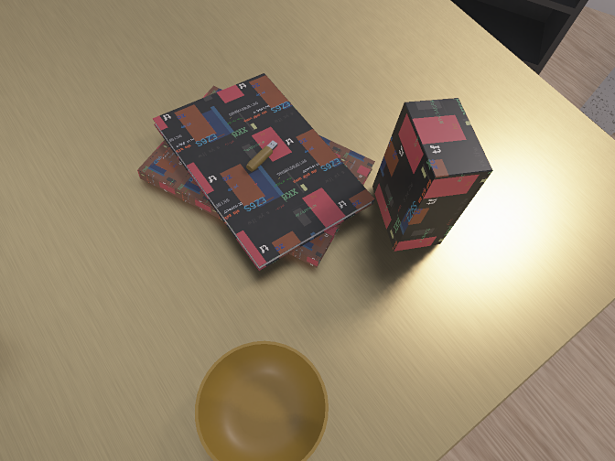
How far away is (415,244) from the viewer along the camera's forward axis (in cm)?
59.0

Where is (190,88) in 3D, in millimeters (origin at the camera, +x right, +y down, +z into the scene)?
(-163, -199, 691)

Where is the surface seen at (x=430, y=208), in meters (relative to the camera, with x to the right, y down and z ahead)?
(0.130, -0.024, 0.515)

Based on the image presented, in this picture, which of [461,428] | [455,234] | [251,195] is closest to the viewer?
[461,428]

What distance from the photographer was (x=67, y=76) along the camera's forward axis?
0.68 metres

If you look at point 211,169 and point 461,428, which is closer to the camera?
point 461,428

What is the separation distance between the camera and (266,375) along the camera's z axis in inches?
19.70

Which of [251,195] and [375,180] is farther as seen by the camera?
[375,180]

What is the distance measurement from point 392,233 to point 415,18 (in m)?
0.44

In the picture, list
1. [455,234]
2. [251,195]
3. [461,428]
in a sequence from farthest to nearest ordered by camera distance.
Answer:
[455,234] → [251,195] → [461,428]

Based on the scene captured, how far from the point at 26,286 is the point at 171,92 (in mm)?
314

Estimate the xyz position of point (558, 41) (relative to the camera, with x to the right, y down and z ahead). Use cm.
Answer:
(60.8, -45.8, 117.3)

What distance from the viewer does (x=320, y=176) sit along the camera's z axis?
1.976 feet

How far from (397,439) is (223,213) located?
303mm

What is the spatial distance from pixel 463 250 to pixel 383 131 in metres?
0.20

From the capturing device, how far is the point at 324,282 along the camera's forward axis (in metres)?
0.56

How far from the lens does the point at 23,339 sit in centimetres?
50.0

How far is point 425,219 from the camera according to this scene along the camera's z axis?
0.54 m

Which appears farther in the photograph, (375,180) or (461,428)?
(375,180)

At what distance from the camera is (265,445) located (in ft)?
1.54

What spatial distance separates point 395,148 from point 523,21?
3.415 feet

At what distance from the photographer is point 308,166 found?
23.93 inches

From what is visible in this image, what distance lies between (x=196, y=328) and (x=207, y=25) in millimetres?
483
